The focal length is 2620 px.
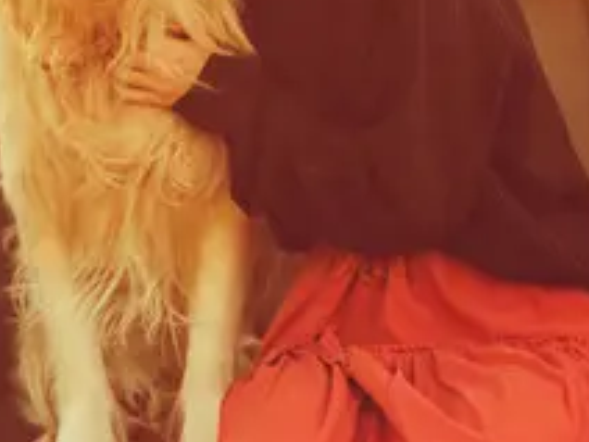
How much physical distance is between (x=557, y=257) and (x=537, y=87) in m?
0.21

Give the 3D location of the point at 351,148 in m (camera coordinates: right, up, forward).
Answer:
(0.06, 0.08, 2.98)

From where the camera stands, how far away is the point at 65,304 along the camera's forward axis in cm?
345

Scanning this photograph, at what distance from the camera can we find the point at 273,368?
302 centimetres

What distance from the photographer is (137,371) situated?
353 centimetres

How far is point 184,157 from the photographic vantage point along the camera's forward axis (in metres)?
3.30

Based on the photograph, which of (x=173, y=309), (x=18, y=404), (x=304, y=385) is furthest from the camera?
(x=18, y=404)

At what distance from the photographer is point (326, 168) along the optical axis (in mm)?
3003

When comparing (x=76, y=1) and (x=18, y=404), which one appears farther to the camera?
(x=18, y=404)

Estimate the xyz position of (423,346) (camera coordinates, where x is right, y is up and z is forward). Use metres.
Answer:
(0.15, -0.14, 2.99)

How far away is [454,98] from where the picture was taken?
9.76 ft

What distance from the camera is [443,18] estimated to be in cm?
296

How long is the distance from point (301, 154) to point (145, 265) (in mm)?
456

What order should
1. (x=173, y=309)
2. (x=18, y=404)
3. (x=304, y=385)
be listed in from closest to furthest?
1. (x=304, y=385)
2. (x=173, y=309)
3. (x=18, y=404)

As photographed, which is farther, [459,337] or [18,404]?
[18,404]

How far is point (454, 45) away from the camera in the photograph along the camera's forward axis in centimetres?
296

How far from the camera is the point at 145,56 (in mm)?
3221

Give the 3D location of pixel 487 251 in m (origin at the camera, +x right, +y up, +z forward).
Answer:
(0.22, -0.03, 3.00)

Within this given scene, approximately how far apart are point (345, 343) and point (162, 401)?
1.98ft

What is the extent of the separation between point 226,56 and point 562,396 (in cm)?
62

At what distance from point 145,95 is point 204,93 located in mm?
76

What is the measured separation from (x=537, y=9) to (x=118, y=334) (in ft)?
4.53

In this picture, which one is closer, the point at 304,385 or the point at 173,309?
the point at 304,385
